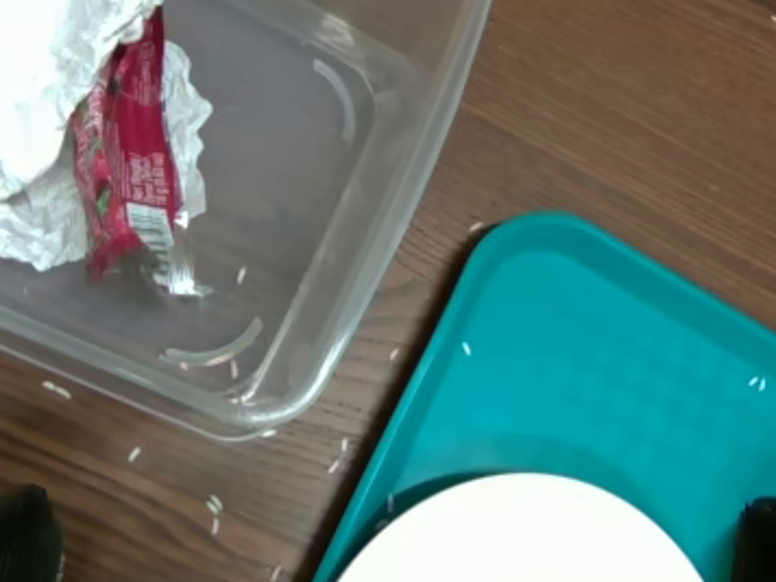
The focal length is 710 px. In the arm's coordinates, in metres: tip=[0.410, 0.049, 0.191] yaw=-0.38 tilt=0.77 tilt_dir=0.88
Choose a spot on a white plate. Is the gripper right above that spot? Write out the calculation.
White plate: at (524, 552)
Spot straight below the gripper: (249, 486)
Error right in the image ≈ 0.111 m
Error up in the image ≈ -0.025 m
Image right, in the arm's axes = (cos(yaw), sin(yaw)) = (cos(-0.38), sin(-0.38)) = (0.929, -0.371)
Image up, in the arm's axes = (-sin(yaw), cos(yaw)) = (0.371, 0.929)
Move = error right × image right + error up × image up = 0.111 × (0.929, -0.371) + (-0.025) × (0.371, 0.929) = (0.094, -0.064) m
New position = tip + move = (0.410, 0.049) + (0.094, -0.064) = (0.504, -0.015) m
Length of the move = √(0.094² + (-0.064)²) = 0.114 m
Lined up (within 0.02 m)? 0.114 ≥ 0.02, so no
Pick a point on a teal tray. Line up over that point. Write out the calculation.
Teal tray: at (598, 391)
Spot straight below the gripper: (249, 486)
Error right in the image ≈ 0.155 m
Error up in the image ≈ 0.044 m
Image right, in the arm's axes = (cos(yaw), sin(yaw)) = (cos(-0.38), sin(-0.38)) = (0.929, -0.371)
Image up, in the arm's axes = (-sin(yaw), cos(yaw)) = (0.371, 0.929)
Move = error right × image right + error up × image up = 0.155 × (0.929, -0.371) + 0.044 × (0.371, 0.929) = (0.160, -0.017) m
New position = tip + move = (0.410, 0.049) + (0.160, -0.017) = (0.570, 0.032) m
Length of the move = √(0.160² + (-0.017)²) = 0.161 m
Lined up before the move (within 0.02 m)? 0.161 ≥ 0.02, so no
